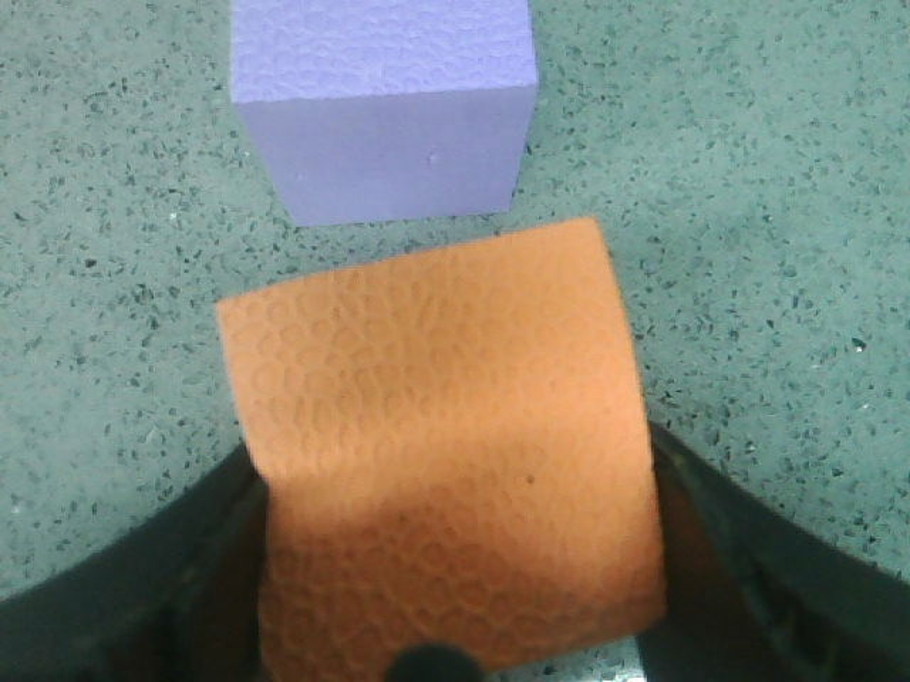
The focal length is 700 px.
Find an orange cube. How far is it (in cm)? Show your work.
Pixel: (442, 455)
Endpoints: (265, 482), (647, 428)
Apparent size = √((647 − 265)² + (482 − 428)²) = 386 px
Actual size ≈ 5.3 cm
Distance from the camera = focal length × actual size / apparent size = 700 × 5.3 / 386 = 9.6 cm
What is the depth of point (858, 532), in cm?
16.9
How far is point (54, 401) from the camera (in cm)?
17.7
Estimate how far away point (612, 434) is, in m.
0.097
